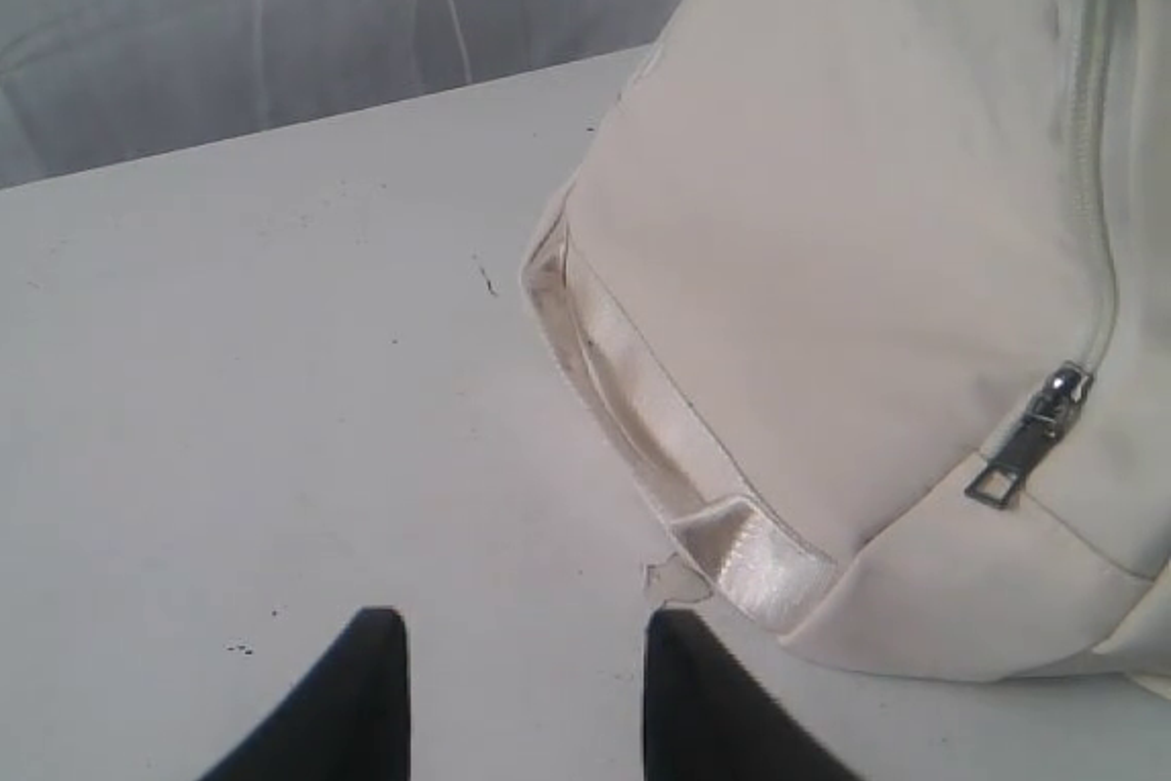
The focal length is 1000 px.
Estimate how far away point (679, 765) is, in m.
0.115
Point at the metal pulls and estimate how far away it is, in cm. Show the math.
Pixel: (1033, 434)
Opposite edges: (982, 502), (1084, 369)
Size in pixels = √((1084 - 982)² + (502 - 369)²) = 168 px
Physical size ≈ 3.9 cm
Distance = focal length × physical size / size in pixels = 1000 × 3.9 / 168 = 23.2 cm
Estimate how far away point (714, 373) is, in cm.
31.3
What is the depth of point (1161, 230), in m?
0.206
